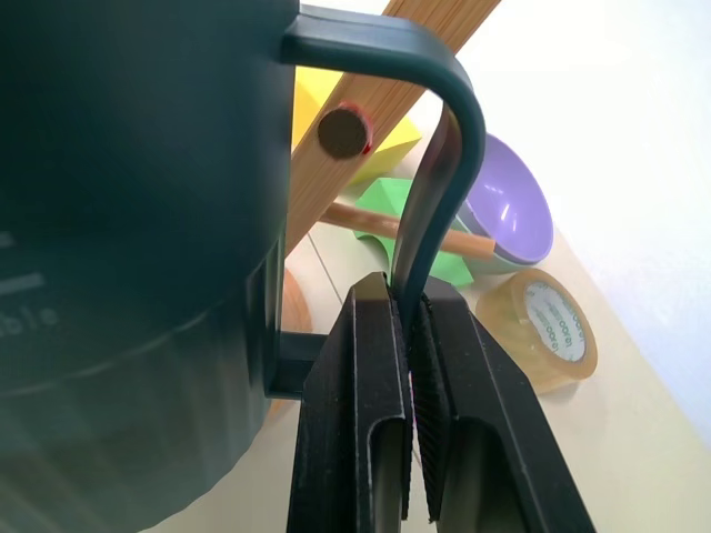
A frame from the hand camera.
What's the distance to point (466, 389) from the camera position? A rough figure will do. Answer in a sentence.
Relative to the camera, point (466, 389) sits at a depth of 6 cm.

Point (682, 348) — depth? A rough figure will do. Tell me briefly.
By my estimate, point (682, 348) is 57 cm from the camera.

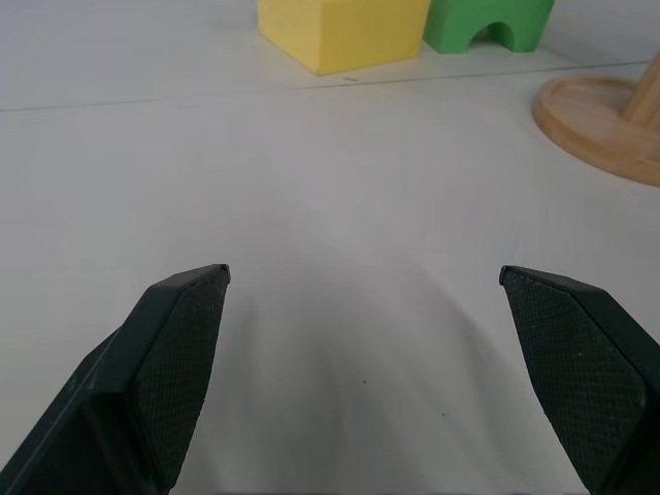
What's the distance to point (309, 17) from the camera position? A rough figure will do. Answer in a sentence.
Relative to the camera, point (309, 17) sits at a depth of 27 cm.

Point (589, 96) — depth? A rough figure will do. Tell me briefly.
By my estimate, point (589, 96) is 28 cm from the camera.

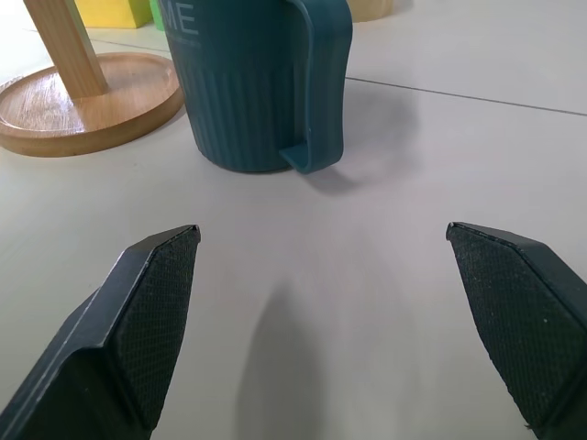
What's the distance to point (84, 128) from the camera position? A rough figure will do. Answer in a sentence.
Relative to the camera, point (84, 128) sits at a depth of 22 cm.

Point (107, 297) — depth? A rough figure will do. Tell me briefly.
By my estimate, point (107, 297) is 6 cm from the camera.

